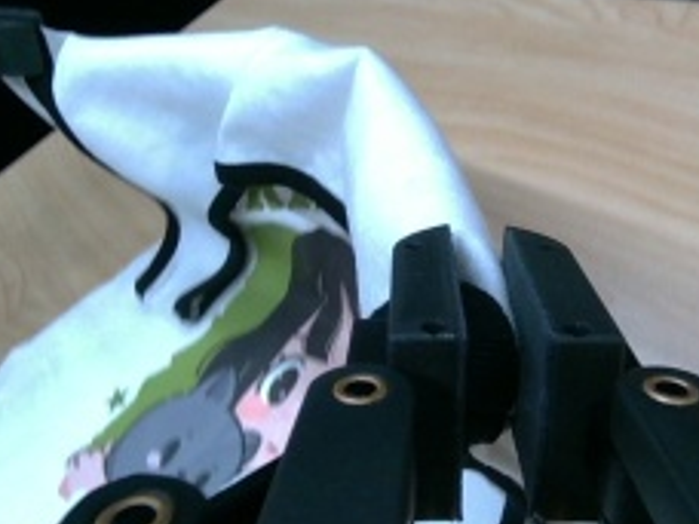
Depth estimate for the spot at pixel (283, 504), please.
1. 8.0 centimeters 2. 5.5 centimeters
2. 5.5 centimeters
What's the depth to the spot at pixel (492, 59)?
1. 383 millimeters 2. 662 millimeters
1. 383 millimeters
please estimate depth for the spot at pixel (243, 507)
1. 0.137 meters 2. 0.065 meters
2. 0.065 meters
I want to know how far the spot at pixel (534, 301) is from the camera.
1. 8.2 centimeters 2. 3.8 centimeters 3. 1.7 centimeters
1. 8.2 centimeters
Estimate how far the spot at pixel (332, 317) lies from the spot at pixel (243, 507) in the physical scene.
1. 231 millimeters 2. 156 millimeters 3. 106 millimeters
1. 231 millimeters
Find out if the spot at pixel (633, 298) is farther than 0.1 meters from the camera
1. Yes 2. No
1. Yes
